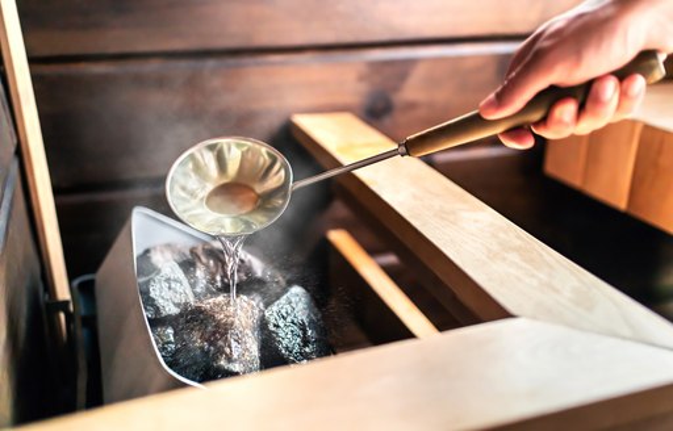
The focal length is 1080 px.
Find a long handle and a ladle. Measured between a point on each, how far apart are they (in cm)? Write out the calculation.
Long handle: pixel (525, 114), depth ~ 71.5 cm
Ladle: pixel (268, 185), depth ~ 82.8 cm
Offset across the image ~ 18.3 cm
Depth offset = 82.8 - 71.5 = 11.3 cm
Distance = sqrt(offset across the image**2 + depth offset**2) = sqrt(18.3**2 + 11.3**2) = 21.5 cm
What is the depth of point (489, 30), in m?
1.112
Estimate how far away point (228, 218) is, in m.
0.803
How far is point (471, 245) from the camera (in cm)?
74.4
